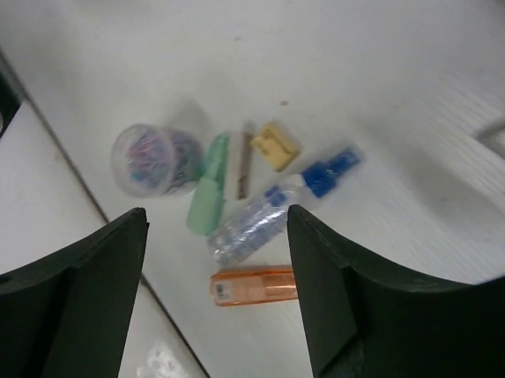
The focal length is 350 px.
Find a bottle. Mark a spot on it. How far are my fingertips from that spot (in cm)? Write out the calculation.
Where the fingertips would meet: pixel (216, 214), depth ≈ 14.9 cm
Bottle: pixel (254, 226), depth ≈ 25.5 cm
Ahead = object depth − fingertip depth = 25.5 − 14.9 = 10.6 cm
Right of the fingertips ≈ 2.3 cm
Down from the fingertips ≈ 2.2 cm
Straight-line distance = √(ahead² + right² + down²) = √(10.6² + 2.3² + 2.2²) = 11.1 cm
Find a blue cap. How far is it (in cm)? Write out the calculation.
Location: (320, 175)
Edges: (308, 186), (354, 153)
Apparent span = √((354 − 308)² + (186 − 153)²) = 57 px
True span ≈ 3.7 cm
Distance from the camera = focal length × true span / apparent span = 350 × 3.7 / 57 = 22.7 cm
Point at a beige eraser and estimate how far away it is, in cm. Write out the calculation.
Location: (271, 142)
Edges: (260, 132), (289, 161)
Apparent span = √((289 − 260)² + (161 − 132)²) = 41 px
True span ≈ 3.2 cm
Distance from the camera = focal length × true span / apparent span = 350 × 3.2 / 41 = 27.3 cm
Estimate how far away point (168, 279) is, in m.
0.32
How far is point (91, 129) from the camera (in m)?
0.37
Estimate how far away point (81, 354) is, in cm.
8.4
